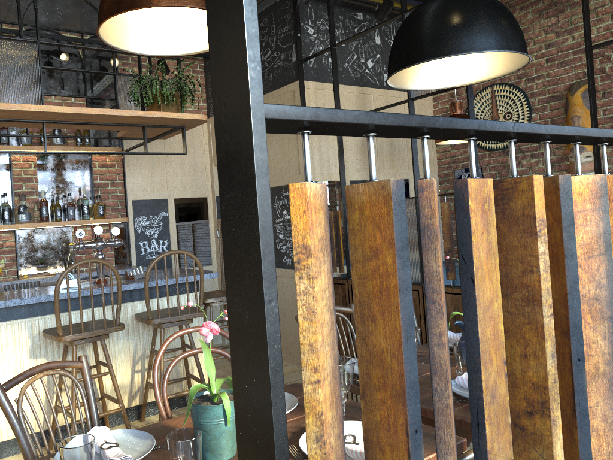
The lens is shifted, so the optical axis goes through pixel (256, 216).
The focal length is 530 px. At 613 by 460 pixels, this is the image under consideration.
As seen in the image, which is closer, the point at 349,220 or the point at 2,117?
the point at 349,220

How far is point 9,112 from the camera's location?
10.8 feet

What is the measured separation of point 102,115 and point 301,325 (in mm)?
3476

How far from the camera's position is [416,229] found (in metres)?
3.62

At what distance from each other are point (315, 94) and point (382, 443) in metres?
4.41

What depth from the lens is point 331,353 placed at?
0.41m

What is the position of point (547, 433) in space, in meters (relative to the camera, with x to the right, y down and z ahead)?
(0.30, 0.22, 0.55)

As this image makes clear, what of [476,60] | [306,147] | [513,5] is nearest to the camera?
[306,147]

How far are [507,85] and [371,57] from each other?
1262 mm

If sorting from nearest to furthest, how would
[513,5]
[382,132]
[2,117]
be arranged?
[382,132], [2,117], [513,5]

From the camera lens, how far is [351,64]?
4.93m

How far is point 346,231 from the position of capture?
418 centimetres

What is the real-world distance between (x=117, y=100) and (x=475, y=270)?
4.33 metres

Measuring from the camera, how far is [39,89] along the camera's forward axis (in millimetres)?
3617

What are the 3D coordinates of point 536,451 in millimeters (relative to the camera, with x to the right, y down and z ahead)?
(297, 250, 560)

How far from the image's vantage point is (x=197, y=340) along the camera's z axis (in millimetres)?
3996

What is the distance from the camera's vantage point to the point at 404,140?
5.27 meters

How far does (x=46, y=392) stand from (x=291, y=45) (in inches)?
145

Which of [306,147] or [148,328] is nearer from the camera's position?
[306,147]

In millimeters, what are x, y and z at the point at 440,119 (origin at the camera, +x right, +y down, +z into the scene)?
(161, -85, 462)

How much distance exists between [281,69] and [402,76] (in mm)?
2649

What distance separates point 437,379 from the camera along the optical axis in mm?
464

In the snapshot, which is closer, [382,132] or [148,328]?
[382,132]
